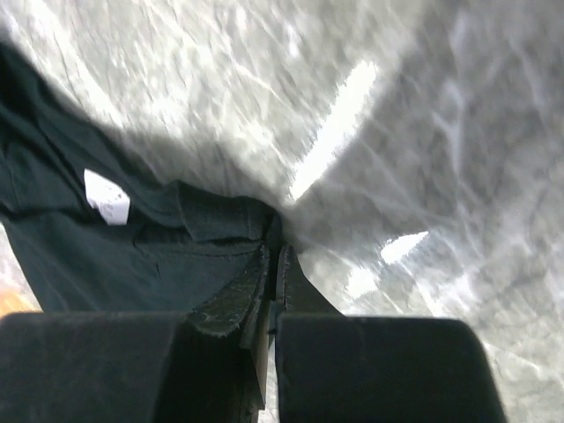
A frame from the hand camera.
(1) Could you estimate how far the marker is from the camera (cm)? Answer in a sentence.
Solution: I don't see a marker.
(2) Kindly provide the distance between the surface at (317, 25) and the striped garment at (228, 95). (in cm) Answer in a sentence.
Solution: I can't tell, because I don't see any striped garment.
(3) Is the surface at (214, 61) more distant from the camera than 20 centimeters?
Solution: No
(4) Where in the image do you see the small white tag, and how far from the camera (in cm)?
Solution: (107, 196), 19.3 centimeters
